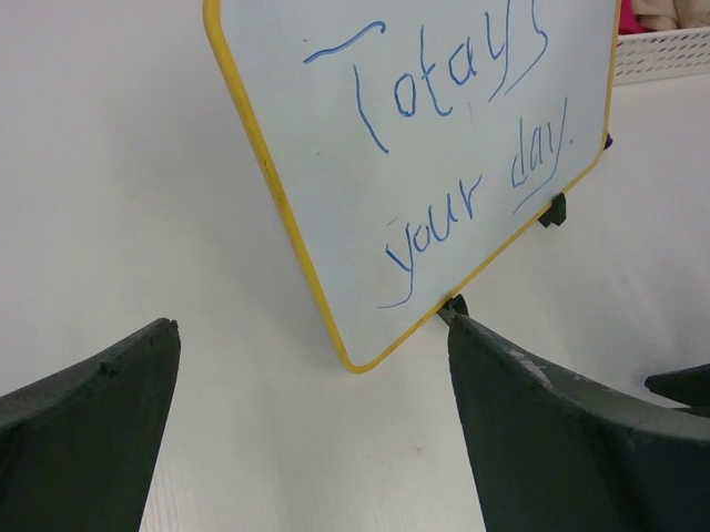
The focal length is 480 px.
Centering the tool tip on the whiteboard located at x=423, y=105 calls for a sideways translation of 7 cm right.
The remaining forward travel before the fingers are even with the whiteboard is 18 cm.
